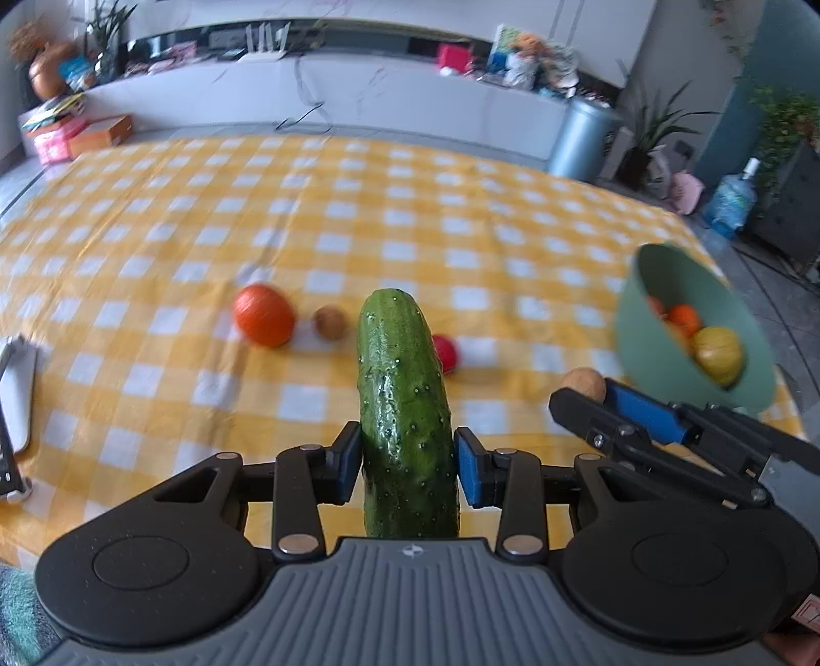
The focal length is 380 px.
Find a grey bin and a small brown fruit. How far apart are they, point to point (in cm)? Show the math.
Grey bin: at (590, 126), depth ~ 128.0 cm
Small brown fruit: at (328, 320), depth ~ 27.2 cm
Difference across the image ~ 119.0 cm
Depth difference = 128.0 - 27.2 = 100.8 cm
Total distance = sqrt(difference across the image**2 + depth difference**2) = sqrt(119.0**2 + 100.8**2) = 156.0 cm
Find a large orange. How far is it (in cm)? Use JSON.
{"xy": [263, 315], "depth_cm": 24.6}
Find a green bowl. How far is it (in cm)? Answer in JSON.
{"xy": [659, 368], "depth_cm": 25.2}
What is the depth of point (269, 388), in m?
0.249
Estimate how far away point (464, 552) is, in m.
0.058
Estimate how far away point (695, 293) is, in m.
0.343
